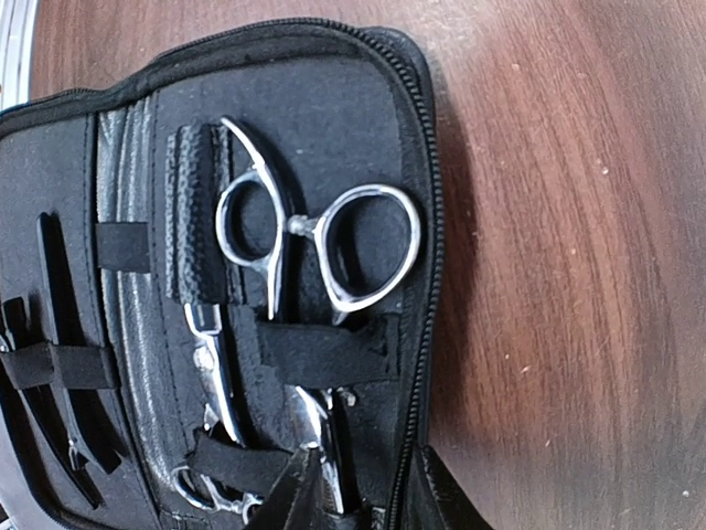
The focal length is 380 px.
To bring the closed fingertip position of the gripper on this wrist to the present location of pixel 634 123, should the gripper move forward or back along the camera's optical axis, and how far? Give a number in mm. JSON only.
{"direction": "back", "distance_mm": 17}

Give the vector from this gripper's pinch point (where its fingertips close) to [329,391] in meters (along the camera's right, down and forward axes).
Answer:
(-0.009, -0.020, 0.004)

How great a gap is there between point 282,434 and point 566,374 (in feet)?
0.283

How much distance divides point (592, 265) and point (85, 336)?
6.97 inches

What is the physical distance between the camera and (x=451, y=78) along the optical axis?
3.46 inches

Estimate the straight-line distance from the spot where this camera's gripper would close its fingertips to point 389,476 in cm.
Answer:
1.1

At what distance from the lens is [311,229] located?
91 mm

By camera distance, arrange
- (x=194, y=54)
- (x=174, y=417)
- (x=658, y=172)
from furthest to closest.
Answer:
(x=174, y=417) → (x=194, y=54) → (x=658, y=172)

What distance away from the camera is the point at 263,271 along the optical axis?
0.319 ft

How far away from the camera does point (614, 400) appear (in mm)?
85

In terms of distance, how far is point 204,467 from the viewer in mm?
113

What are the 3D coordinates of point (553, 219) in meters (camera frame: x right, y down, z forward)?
(0.049, -0.011, 0.086)

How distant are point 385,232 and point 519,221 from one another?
0.112ft

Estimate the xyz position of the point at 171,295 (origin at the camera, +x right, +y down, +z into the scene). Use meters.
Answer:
(-0.060, 0.010, 0.110)

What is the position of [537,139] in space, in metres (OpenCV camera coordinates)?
(0.045, -0.031, 0.084)

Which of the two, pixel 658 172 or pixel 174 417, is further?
pixel 174 417

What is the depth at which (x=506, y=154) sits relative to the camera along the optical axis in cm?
8.7

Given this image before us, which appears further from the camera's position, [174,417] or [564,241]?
[174,417]

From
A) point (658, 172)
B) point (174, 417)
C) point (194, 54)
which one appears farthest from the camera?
point (174, 417)

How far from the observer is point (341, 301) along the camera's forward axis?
0.088 meters

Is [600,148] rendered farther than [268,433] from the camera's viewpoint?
No

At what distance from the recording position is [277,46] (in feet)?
0.291

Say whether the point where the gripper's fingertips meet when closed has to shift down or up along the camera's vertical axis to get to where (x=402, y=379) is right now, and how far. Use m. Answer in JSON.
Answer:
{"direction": "up", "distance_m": 0.026}

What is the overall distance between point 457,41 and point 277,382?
0.109 m

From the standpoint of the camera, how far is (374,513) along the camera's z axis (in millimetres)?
101

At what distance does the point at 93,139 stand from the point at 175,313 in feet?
0.251

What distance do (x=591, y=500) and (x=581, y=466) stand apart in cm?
1.8
